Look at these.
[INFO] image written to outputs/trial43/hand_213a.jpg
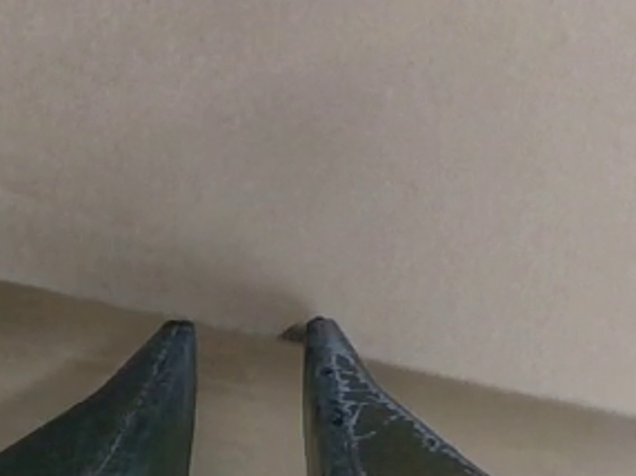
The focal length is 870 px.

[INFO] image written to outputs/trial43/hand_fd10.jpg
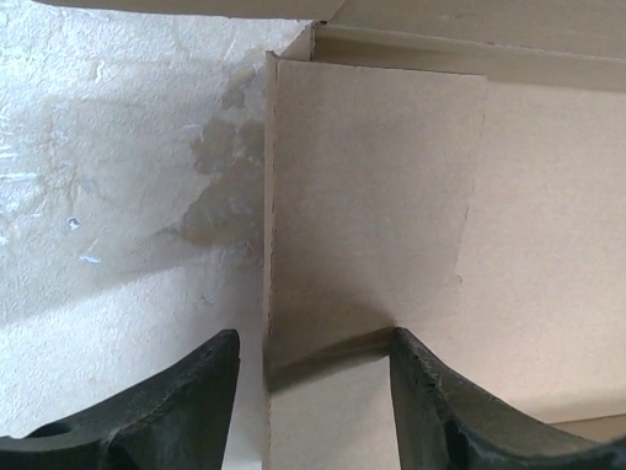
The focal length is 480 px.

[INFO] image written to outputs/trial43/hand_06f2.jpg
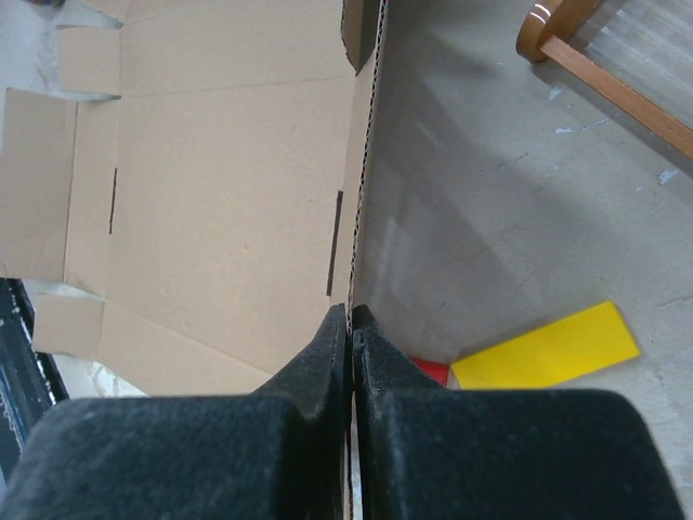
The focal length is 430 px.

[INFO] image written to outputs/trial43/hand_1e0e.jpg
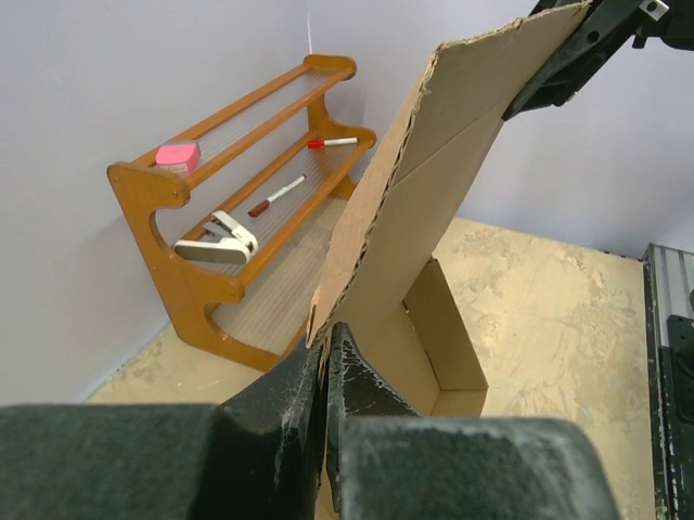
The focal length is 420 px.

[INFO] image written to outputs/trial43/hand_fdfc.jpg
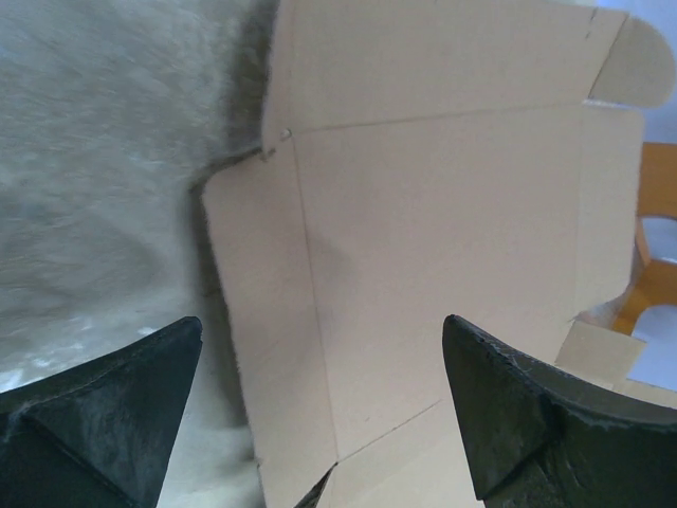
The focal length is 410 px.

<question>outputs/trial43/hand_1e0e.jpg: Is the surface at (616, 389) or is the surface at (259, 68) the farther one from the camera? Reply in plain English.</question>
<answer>Farther: the surface at (259, 68)</answer>
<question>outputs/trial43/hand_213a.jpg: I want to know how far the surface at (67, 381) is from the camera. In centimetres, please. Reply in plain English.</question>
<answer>Depth: 17.9 centimeters.</answer>
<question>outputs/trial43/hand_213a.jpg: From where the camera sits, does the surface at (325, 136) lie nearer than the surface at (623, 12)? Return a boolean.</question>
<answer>true</answer>
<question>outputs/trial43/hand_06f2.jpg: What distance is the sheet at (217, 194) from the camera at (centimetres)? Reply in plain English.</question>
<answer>31.8 centimeters from the camera.</answer>
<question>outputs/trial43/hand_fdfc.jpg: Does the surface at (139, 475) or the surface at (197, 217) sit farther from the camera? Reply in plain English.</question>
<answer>My answer is the surface at (197, 217).</answer>
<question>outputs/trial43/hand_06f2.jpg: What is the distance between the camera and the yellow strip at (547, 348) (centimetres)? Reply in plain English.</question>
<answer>Roughly 21.4 centimeters from the viewpoint.</answer>
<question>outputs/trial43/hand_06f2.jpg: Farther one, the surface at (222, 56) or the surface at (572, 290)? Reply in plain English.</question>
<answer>My answer is the surface at (222, 56).</answer>
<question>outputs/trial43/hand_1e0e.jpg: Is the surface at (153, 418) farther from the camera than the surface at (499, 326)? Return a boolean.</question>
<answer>false</answer>
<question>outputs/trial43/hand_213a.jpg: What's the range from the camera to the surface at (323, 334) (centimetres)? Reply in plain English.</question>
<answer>The camera is 13.6 centimeters from the surface at (323, 334).</answer>
